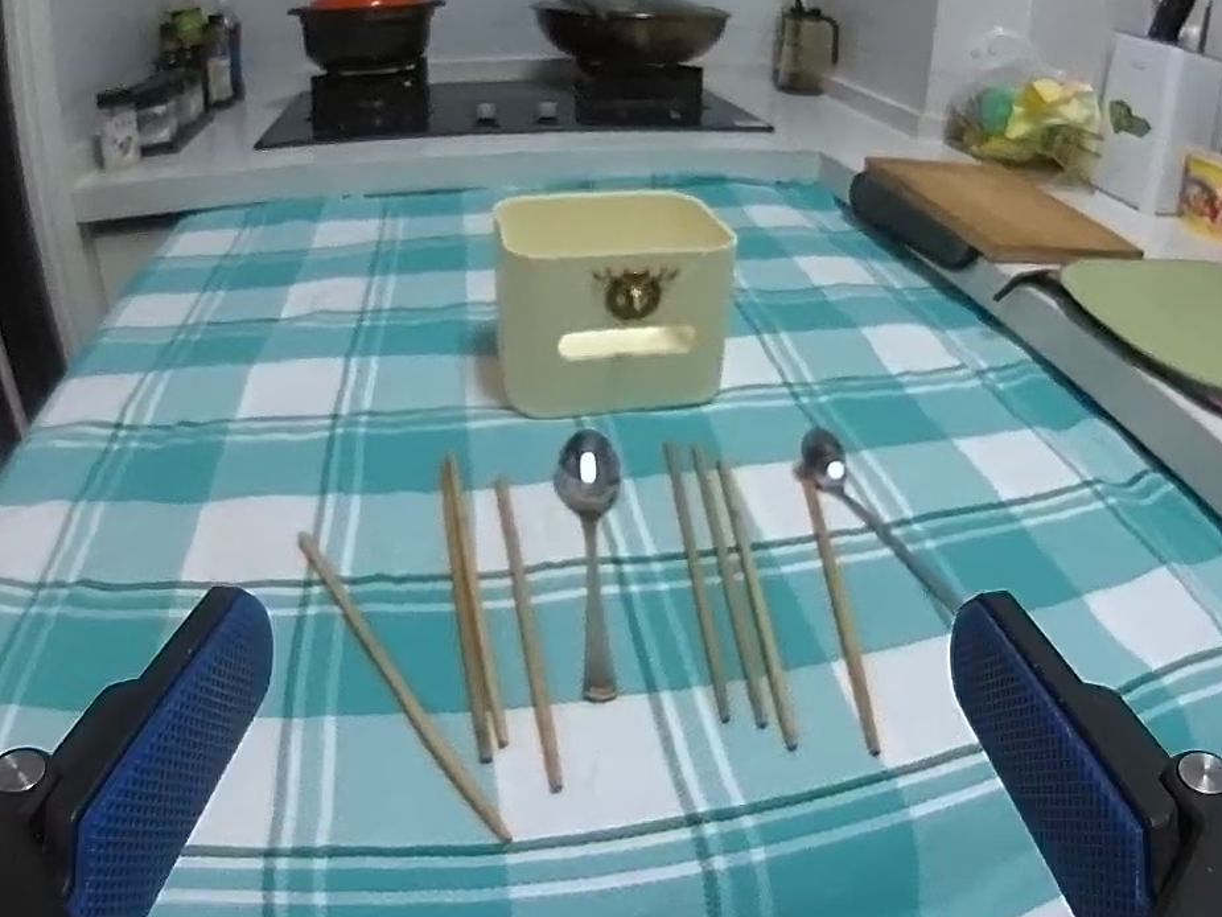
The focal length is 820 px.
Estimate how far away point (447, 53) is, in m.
1.469
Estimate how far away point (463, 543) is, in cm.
45.6
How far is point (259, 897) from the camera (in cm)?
25.2
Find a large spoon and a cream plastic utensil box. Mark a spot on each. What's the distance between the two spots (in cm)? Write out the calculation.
Large spoon: at (587, 471), depth ≈ 49.6 cm
Cream plastic utensil box: at (609, 286), depth ≈ 53.6 cm
Gap across the image ≈ 11.7 cm
Depth gap = 53.6 - 49.6 = 4.0 cm
Distance = sqrt(gap across the image^2 + depth gap^2) = sqrt(11.7^2 + 4.0^2) = 12.4 cm
